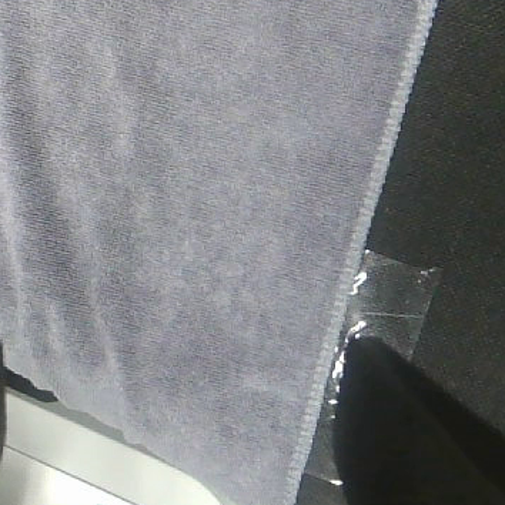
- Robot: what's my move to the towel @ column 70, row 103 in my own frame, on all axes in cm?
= left by 3.6 / up by 0.8 / forward by 18.1
